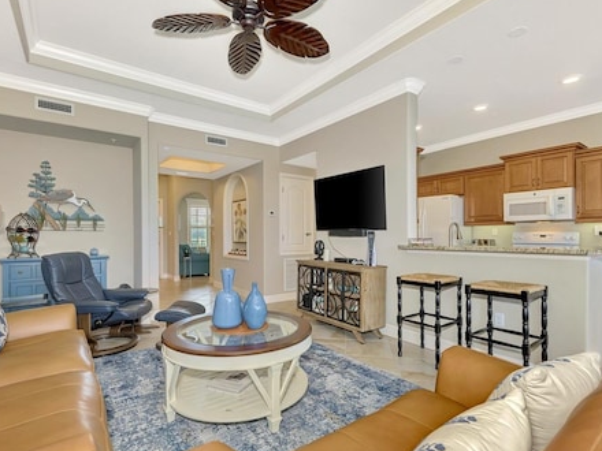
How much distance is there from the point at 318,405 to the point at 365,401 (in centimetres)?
33

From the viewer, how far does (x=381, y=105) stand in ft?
12.6

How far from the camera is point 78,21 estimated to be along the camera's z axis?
266 centimetres

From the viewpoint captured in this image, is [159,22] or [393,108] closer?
[159,22]

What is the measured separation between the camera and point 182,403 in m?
2.07

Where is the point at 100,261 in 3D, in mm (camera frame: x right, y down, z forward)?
(-2638, 479, 4239)

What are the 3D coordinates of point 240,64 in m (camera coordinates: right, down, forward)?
(-0.48, -1.24, 2.56)

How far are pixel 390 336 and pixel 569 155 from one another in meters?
3.21

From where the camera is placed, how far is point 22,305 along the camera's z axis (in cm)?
371

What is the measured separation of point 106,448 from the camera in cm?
114

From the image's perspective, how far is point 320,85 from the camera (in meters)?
3.66

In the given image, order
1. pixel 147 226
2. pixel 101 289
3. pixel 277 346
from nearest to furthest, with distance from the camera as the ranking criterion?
1. pixel 277 346
2. pixel 101 289
3. pixel 147 226

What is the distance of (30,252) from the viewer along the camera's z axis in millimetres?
4078

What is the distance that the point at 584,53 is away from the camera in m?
3.05

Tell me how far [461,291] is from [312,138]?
9.62 ft

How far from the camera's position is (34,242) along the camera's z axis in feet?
13.6

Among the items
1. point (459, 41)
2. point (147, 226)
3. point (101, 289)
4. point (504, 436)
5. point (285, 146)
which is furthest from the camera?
point (285, 146)

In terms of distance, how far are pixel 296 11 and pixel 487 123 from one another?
4039mm

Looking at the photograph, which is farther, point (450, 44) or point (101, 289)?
point (101, 289)

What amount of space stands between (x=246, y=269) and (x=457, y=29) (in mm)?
4710

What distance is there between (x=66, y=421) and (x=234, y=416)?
98 cm

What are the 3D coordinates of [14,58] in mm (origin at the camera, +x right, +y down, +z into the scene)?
(-2711, -1576, 3051)

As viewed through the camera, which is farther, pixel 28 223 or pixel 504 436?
pixel 28 223
